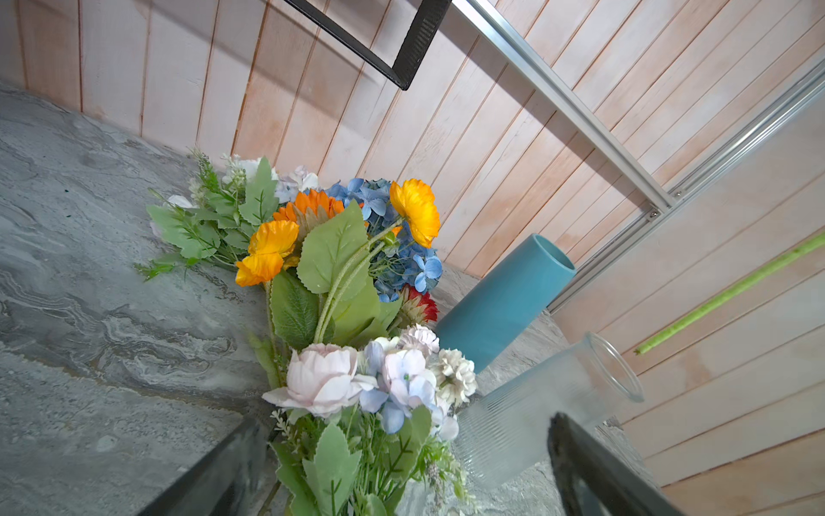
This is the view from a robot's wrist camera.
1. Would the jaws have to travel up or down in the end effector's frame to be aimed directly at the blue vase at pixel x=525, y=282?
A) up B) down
B) down
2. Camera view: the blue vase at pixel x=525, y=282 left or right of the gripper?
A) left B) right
B) right
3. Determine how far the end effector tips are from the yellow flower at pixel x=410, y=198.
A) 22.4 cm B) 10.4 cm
A) 22.4 cm
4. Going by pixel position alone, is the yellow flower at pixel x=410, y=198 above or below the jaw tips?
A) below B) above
B) above
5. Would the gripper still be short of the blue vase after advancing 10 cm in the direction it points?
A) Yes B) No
A) Yes
